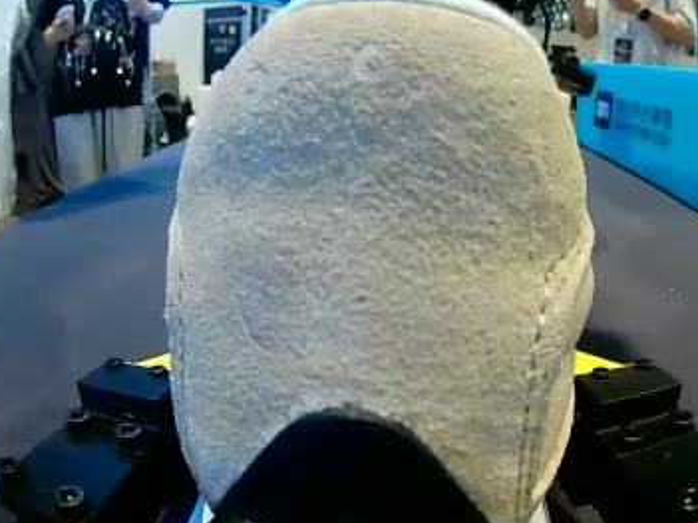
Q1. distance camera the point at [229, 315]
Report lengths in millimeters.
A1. 53 millimeters

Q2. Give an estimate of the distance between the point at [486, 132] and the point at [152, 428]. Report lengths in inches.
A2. 3.1 inches

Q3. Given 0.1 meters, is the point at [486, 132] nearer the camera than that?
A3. yes

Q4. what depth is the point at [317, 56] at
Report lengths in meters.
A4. 0.047 meters

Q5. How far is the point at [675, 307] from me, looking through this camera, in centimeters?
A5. 18.3 centimeters

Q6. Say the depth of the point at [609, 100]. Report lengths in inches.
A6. 18.9 inches

